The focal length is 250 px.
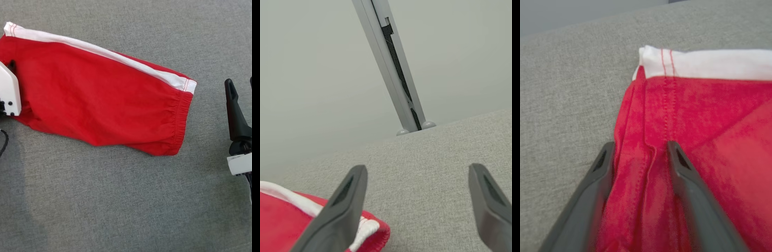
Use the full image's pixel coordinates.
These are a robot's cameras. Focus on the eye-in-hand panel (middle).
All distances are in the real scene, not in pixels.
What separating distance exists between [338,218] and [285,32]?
61.3 centimetres

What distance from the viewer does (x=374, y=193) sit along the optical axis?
0.252 meters

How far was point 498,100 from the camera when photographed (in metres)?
0.611

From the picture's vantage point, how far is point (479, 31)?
55.0 cm

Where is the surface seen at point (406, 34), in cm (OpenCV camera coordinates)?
(4.7, -20.4, 58.0)

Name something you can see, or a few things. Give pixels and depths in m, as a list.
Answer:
- grey metal post (386,47): 0.601 m

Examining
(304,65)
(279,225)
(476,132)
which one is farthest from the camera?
(304,65)

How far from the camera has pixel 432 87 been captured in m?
0.624

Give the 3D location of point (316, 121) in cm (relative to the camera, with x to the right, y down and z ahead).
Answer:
(-18.4, -1.0, 69.7)

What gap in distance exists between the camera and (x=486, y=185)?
8.7 cm

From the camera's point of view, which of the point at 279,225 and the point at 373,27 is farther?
the point at 373,27

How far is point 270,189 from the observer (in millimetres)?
266

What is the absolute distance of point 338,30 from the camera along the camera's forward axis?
0.590 metres

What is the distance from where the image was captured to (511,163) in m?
0.220

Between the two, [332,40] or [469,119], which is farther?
[332,40]

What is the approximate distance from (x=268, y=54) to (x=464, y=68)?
0.457 metres

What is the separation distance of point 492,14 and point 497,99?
194 mm

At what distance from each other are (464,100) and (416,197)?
17.95 inches
